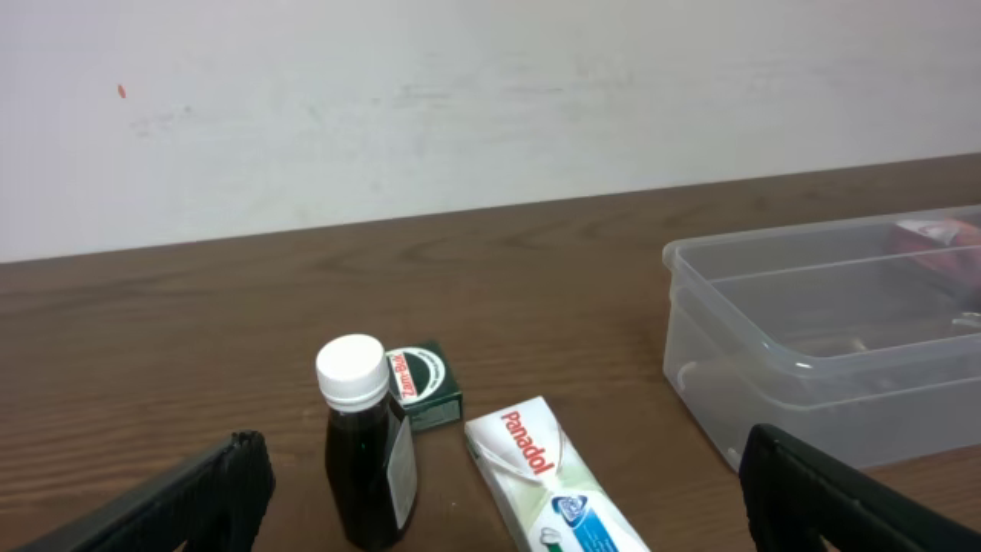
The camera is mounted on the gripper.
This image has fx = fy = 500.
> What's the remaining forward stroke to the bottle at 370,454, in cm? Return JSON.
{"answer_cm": 9.1}
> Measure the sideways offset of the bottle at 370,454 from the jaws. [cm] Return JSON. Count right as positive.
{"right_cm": -5.4}
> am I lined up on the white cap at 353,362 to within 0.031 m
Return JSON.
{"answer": false}
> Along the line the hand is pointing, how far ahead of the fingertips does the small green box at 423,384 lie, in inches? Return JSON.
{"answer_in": 7.4}
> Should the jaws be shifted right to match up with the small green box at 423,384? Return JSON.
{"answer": false}
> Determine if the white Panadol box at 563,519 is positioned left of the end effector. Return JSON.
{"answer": false}
